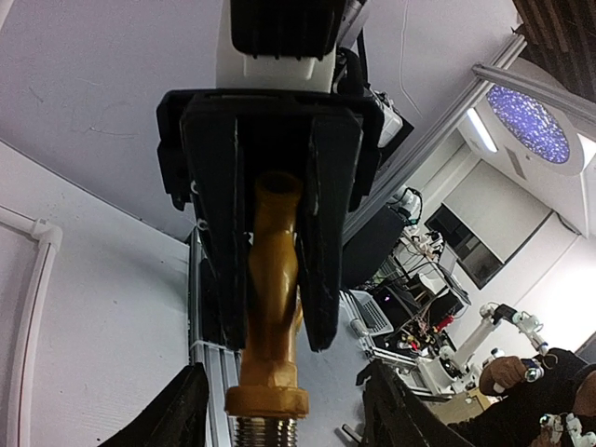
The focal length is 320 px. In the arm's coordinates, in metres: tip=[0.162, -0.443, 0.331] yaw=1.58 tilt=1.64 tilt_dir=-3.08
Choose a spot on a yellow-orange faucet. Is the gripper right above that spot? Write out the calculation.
Yellow-orange faucet: pixel (267, 400)
Where the gripper would land: (291, 378)
Gap right in the picture ≈ -0.011 m
Gap up in the picture ≈ -0.017 m
Picture right, in the arm's axes = (cos(yaw), sin(yaw)) = (cos(1.58), sin(1.58)) = (-0.009, 1.000)
Picture up, in the arm's axes = (-sin(yaw), cos(yaw)) = (-1.000, -0.009)
Move = gap right · picture right + gap up · picture up = -0.011 · (-0.009, 1.000) + (-0.017) · (-1.000, -0.009) = (0.017, -0.011) m
New position = tip + move = (0.162, -0.443) + (0.017, -0.011) = (0.179, -0.454) m
Distance to move = √(0.017² + (-0.011)²) = 0.02025 m
Lined up (within 0.02 m)? 0.02025 ≥ 0.02, so no
